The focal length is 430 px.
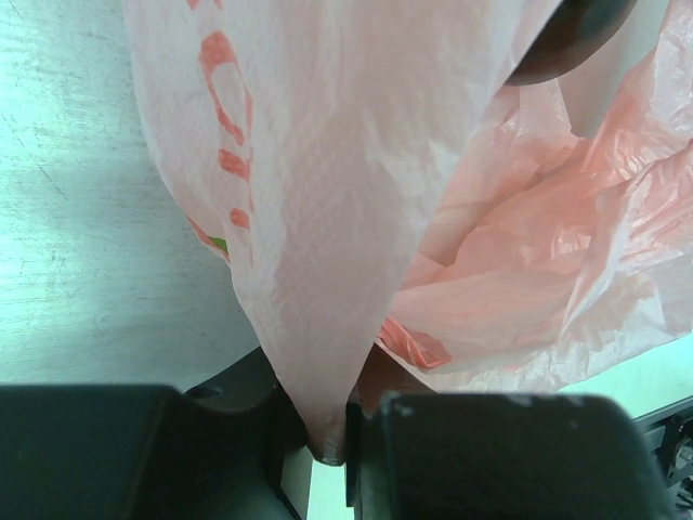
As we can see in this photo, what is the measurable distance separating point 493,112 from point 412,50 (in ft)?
0.373

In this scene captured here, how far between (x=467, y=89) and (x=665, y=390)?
14.93 inches

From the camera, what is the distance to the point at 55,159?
114 millimetres

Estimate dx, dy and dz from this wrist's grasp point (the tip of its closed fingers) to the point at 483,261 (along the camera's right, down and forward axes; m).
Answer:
(0.061, -0.018, 0.023)

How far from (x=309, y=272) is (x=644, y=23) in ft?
0.702

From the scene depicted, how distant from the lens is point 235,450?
0.049m

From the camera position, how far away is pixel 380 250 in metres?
0.074

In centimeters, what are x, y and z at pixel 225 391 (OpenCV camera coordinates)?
(-2.1, 2.2, 7.4)

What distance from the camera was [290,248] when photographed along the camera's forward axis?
2.91 inches

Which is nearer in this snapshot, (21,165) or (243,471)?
(243,471)

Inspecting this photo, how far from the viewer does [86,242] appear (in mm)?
123

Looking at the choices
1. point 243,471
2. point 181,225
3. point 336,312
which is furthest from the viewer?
point 181,225

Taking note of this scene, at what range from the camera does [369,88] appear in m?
0.066

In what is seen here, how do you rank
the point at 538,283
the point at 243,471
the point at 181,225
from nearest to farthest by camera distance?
the point at 243,471 → the point at 181,225 → the point at 538,283

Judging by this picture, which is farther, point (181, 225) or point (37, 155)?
point (181, 225)

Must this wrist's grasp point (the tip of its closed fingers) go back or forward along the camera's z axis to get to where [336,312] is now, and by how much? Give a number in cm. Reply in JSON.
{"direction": "back", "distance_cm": 7.2}

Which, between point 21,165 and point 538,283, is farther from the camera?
point 538,283

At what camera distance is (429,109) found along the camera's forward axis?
0.221ft

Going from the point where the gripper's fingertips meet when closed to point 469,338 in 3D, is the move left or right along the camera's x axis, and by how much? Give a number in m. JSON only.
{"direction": "right", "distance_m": 0.053}

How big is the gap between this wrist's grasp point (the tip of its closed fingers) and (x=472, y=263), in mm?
65

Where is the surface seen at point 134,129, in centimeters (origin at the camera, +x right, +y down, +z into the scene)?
(-6.0, -3.9, 12.2)

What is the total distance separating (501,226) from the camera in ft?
0.578

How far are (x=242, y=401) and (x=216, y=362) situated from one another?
89 millimetres

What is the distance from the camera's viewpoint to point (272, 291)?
0.256 feet

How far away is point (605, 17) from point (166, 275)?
15.0 centimetres

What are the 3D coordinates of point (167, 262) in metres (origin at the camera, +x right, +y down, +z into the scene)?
(-0.056, -0.001, 0.135)
